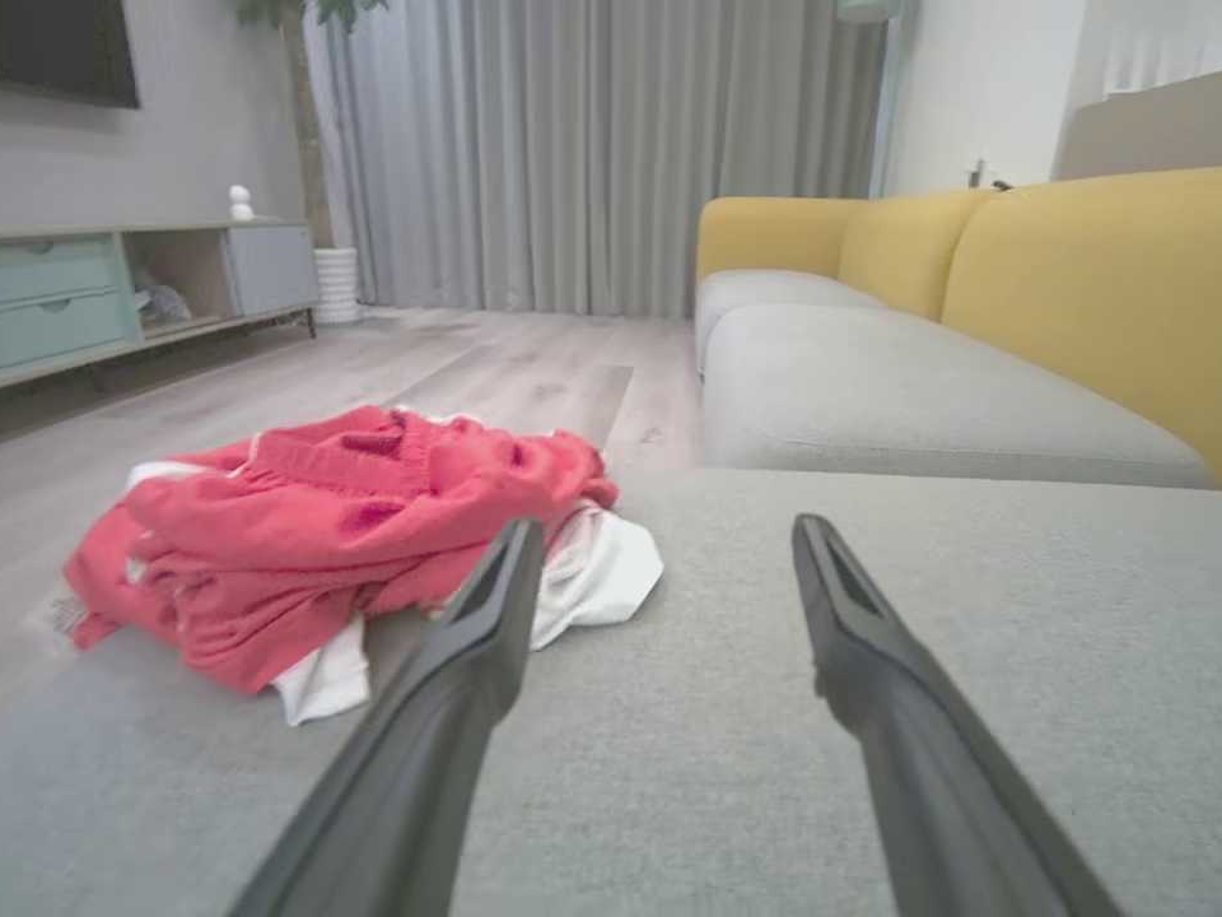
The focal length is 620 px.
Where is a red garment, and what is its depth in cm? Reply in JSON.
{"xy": [339, 517], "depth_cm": 23.4}
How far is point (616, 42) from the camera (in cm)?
324.8
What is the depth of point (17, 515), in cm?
116.1
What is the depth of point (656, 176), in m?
3.483
